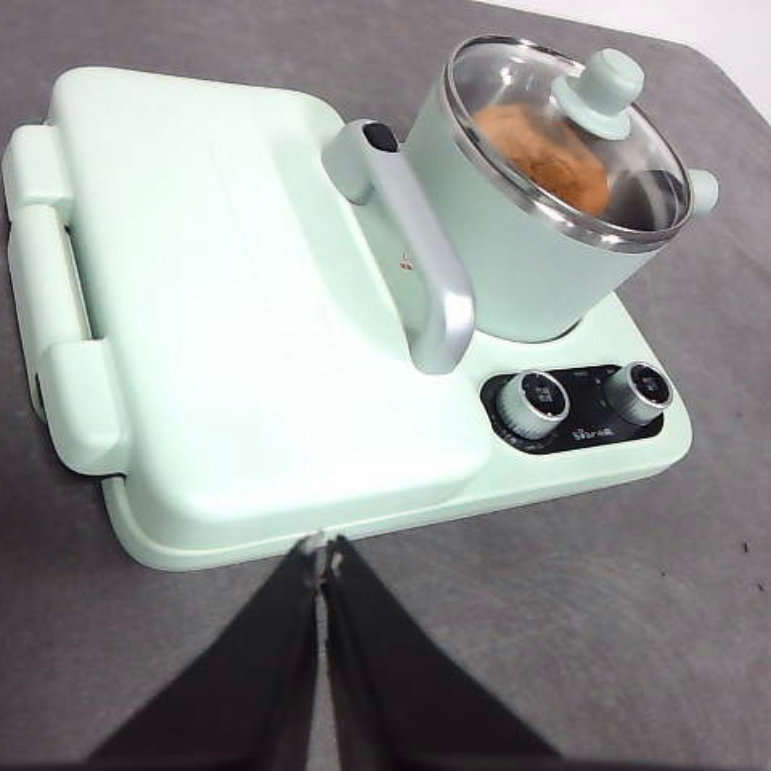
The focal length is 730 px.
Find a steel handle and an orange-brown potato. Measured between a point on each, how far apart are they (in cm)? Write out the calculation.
Steel handle: pixel (415, 241), depth ≈ 33.7 cm
Orange-brown potato: pixel (538, 148), depth ≈ 40.3 cm
Offset across the image ≈ 9.9 cm
Depth offset = 40.3 − 33.7 = 6.6 cm
Total distance = √(offset across the image² + depth offset²) = √(9.9² + 6.6²) = 11.9 cm
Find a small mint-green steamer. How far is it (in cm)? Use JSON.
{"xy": [519, 241], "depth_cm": 37.0}
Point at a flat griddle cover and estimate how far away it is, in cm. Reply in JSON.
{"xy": [232, 289], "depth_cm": 32.3}
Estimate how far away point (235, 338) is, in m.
0.309
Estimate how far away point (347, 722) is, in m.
0.097
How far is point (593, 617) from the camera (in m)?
0.410
